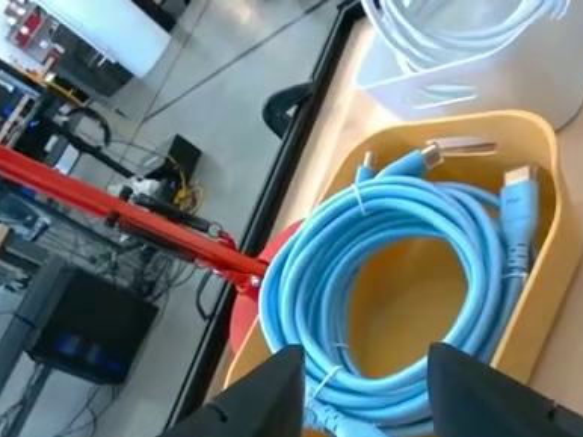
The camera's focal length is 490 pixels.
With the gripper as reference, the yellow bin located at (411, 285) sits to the right.
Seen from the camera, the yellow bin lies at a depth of 32.9 centimetres.
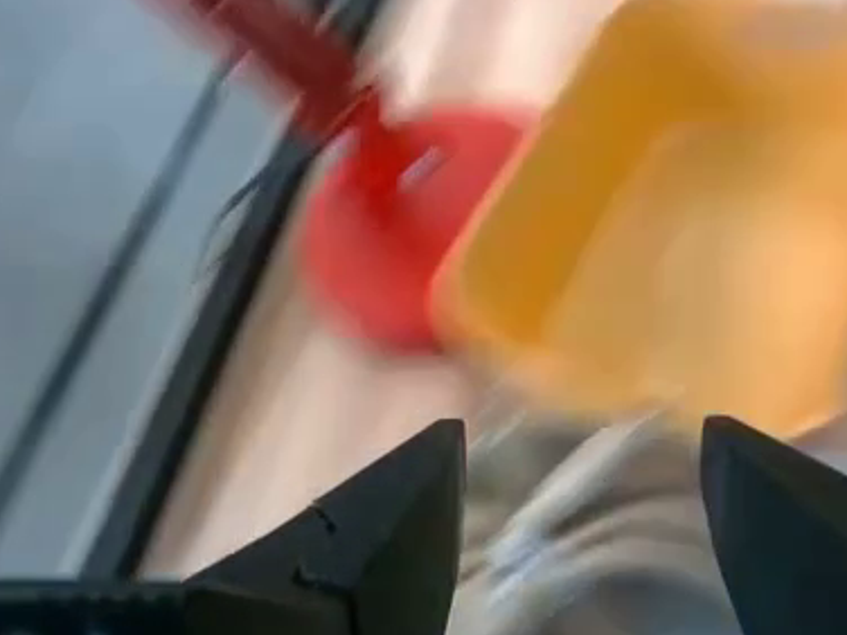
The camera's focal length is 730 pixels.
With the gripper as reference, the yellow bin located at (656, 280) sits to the right.
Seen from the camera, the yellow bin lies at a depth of 33.8 centimetres.
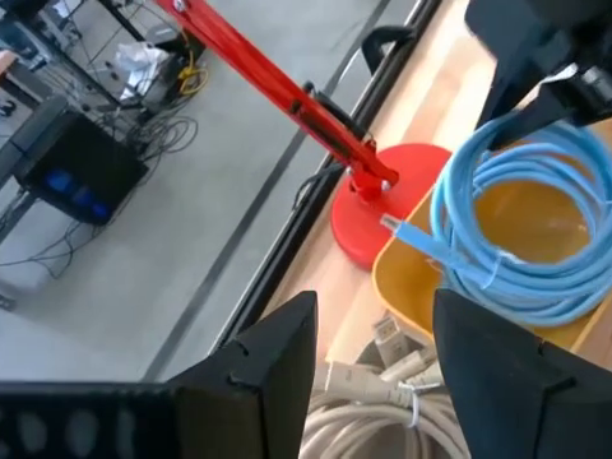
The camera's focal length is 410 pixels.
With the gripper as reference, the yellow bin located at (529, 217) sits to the right.
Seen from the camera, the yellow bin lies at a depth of 36.2 centimetres.
